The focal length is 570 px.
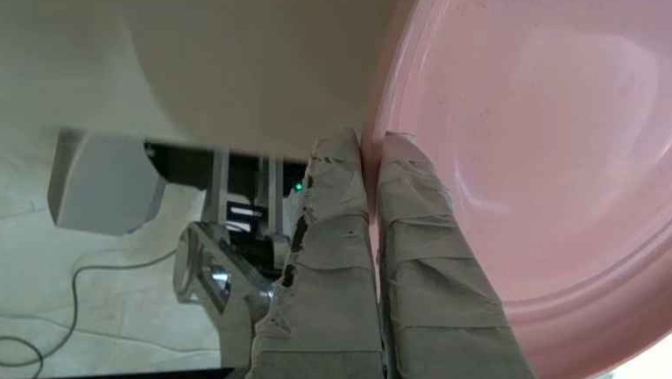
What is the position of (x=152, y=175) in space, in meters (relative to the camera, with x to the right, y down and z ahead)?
(-0.337, -0.026, 1.029)

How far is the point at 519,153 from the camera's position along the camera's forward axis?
0.197 meters

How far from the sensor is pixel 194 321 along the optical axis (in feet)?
5.164

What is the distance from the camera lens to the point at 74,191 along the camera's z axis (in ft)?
3.262

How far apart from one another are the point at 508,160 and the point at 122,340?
156.3 cm

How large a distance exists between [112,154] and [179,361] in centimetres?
88.4

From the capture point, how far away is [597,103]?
0.198m

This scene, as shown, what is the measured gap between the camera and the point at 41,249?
4.307 ft

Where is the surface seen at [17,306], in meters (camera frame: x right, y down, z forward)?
(-0.796, 0.291, 1.388)

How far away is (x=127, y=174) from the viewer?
100.4 cm

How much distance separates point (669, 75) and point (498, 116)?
0.224ft

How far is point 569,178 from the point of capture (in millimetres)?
210

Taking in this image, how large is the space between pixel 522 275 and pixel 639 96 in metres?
0.076

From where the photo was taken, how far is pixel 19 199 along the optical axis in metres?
1.222

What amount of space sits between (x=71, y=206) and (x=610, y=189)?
988mm

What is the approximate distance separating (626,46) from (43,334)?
5.245 ft

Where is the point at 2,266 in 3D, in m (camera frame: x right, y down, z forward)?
(-0.788, 0.180, 1.311)

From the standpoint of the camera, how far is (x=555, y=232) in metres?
0.217
